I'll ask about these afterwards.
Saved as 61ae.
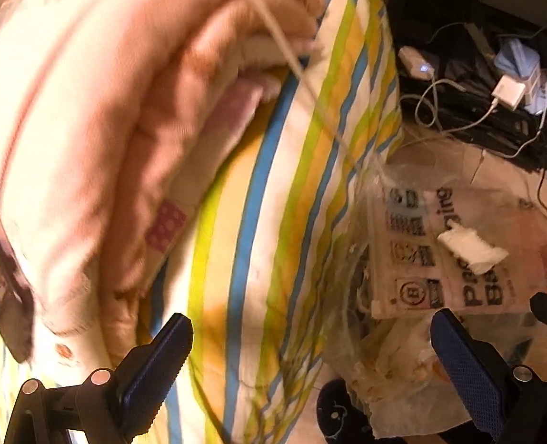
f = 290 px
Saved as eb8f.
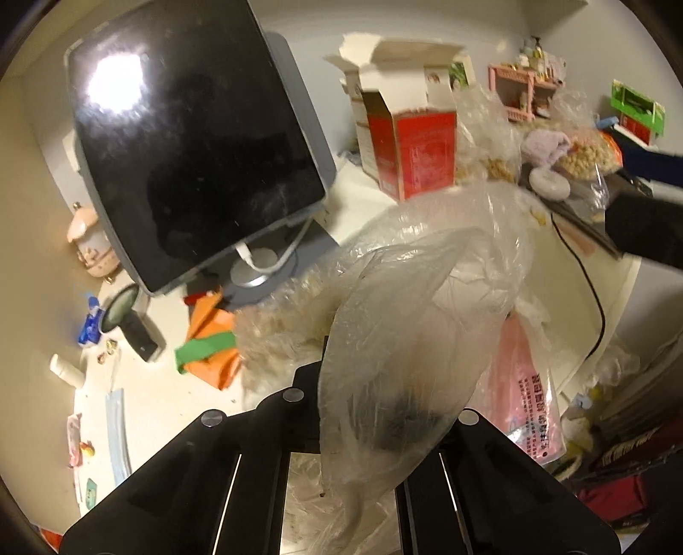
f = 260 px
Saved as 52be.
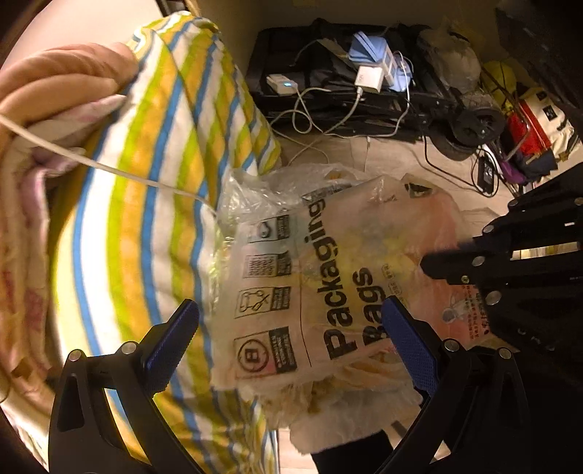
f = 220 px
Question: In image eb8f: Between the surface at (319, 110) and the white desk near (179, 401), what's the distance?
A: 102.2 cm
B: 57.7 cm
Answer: B: 57.7 cm

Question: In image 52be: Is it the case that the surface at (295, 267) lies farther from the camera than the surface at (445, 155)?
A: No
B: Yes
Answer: A: No

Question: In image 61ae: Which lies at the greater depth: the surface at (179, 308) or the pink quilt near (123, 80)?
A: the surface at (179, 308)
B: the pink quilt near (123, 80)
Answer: A: the surface at (179, 308)

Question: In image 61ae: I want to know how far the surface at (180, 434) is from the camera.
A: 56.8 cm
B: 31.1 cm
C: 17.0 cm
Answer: C: 17.0 cm

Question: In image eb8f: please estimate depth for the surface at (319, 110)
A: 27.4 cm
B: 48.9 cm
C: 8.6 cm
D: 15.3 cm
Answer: B: 48.9 cm

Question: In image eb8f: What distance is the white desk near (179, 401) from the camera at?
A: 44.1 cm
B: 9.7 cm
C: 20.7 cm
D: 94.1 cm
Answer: C: 20.7 cm

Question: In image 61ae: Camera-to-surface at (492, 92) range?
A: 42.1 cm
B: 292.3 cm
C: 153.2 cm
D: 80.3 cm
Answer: A: 42.1 cm

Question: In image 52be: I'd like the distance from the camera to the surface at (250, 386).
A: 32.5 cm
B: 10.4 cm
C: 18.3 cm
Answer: B: 10.4 cm

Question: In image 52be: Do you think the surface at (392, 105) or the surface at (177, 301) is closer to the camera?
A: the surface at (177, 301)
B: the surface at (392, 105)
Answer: A: the surface at (177, 301)

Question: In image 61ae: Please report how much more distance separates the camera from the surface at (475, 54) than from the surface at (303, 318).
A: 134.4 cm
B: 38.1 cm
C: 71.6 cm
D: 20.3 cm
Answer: D: 20.3 cm

